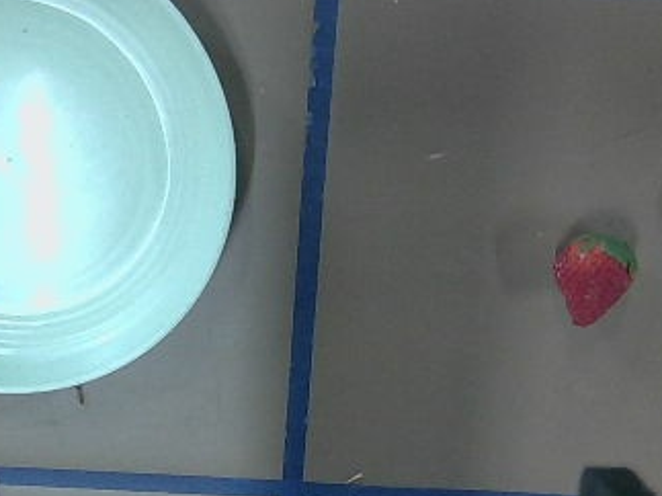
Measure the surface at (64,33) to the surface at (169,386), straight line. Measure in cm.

around 16.5 cm

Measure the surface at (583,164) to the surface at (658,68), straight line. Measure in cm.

around 4.9 cm

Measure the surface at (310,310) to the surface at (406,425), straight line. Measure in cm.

around 7.3 cm

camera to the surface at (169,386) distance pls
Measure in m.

around 0.440 m

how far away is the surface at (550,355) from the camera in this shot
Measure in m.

around 0.449 m

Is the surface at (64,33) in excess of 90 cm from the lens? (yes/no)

no

